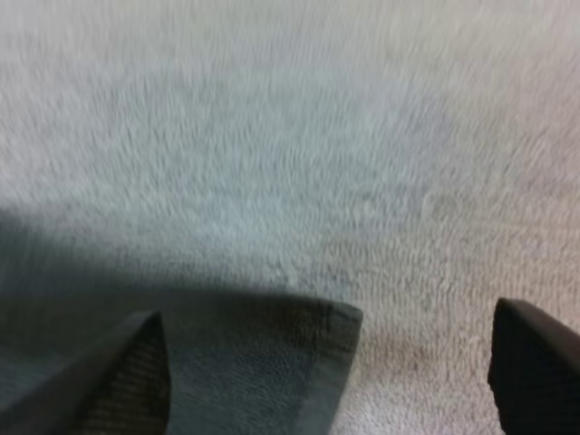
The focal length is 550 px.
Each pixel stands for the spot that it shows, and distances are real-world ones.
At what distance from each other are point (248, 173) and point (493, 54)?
0.397 feet

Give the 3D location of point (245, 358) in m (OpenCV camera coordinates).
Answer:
(-0.021, 0.055, 0.230)

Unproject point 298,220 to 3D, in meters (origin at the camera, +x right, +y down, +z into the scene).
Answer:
(0.001, -0.002, 0.242)

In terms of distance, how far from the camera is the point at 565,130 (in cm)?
23.6

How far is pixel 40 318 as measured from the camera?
0.244 meters

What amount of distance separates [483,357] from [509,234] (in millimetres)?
52

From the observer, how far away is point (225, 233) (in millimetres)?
245

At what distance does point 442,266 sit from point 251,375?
3.58 inches

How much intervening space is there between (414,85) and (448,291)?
0.305 feet

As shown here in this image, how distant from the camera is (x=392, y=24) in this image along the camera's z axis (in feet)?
0.842

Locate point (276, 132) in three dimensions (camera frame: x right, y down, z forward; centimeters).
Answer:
(-0.9, -4.3, 25.3)

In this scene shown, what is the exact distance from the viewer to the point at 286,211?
244mm

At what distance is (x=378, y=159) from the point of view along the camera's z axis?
244 mm

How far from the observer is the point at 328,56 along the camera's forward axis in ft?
0.845

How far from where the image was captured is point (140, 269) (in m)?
0.245

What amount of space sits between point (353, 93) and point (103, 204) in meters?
0.125

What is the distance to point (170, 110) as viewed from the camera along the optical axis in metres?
0.262

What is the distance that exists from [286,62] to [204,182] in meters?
0.069
